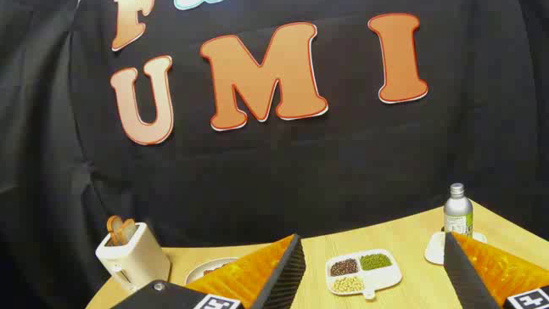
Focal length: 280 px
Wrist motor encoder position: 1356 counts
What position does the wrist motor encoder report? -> The wrist motor encoder reports a position of 1356 counts.
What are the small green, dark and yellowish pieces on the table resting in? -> A white divided tray
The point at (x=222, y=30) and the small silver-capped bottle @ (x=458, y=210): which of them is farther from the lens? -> Comparing the small silver-capped bottle @ (x=458, y=210) and the point at (x=222, y=30), the more distant object is the point at (x=222, y=30).
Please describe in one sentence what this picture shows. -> The picture shows a wooden table holding several items, with a dark curtain bearing large orange letters behind it and parts of a gripper in the foreground.
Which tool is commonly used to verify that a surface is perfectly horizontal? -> A spirit level
